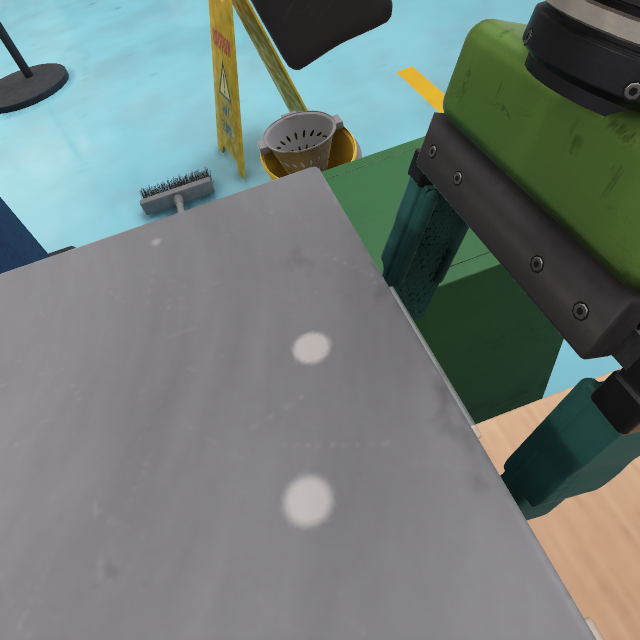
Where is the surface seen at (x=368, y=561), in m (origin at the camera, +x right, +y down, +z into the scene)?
(0.010, 0.049, 0.098)

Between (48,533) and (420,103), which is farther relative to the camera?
(420,103)

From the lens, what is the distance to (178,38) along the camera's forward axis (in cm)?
290.6

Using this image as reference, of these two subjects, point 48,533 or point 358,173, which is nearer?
point 48,533

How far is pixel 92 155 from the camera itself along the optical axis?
7.137 ft

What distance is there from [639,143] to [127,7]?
429.9 cm

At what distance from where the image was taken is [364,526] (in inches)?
4.04

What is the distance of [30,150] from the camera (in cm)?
231.8

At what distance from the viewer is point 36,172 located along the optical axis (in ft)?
7.12

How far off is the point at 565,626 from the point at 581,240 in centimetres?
8.1

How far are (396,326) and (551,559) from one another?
0.32 m

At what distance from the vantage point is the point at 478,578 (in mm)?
93

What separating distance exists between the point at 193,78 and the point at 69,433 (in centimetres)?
276.2

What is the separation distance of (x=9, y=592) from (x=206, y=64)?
114.75 inches

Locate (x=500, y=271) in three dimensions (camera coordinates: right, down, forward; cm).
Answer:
(20.5, -5.5, 54.6)

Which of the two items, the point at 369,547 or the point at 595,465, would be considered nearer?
the point at 369,547

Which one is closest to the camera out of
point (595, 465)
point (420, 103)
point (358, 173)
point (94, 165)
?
point (595, 465)

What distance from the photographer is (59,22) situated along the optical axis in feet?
11.63

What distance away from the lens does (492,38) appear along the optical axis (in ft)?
0.45

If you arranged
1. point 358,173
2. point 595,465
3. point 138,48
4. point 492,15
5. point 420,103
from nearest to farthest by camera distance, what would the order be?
point 595,465 → point 358,173 → point 420,103 → point 492,15 → point 138,48

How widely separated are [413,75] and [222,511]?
2330mm

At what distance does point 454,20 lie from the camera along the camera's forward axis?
238.5 centimetres

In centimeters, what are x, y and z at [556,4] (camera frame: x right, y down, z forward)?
(5.3, -7.1, 10.8)
